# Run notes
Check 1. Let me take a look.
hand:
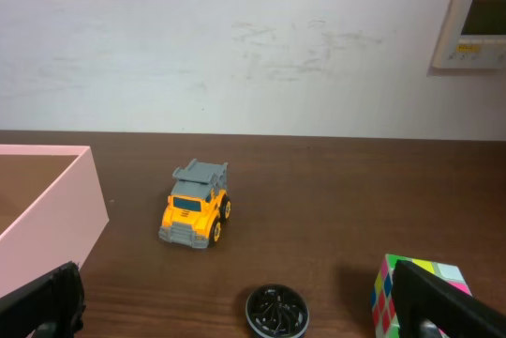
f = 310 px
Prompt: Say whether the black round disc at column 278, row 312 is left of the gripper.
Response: No

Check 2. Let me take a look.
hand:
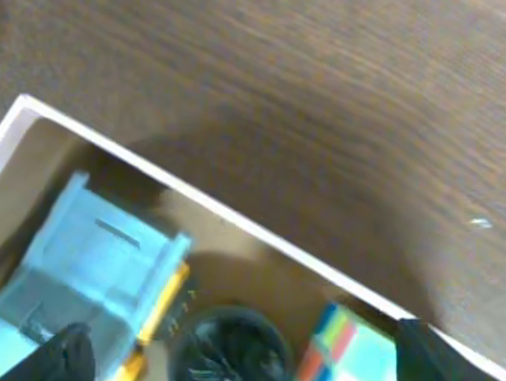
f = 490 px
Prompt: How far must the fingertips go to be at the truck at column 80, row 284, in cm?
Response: 8.6 centimetres

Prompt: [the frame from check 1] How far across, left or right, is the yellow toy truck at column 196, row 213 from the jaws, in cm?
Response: 3.6 centimetres left

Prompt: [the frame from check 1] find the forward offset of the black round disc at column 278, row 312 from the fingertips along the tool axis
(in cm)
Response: 10.2 centimetres

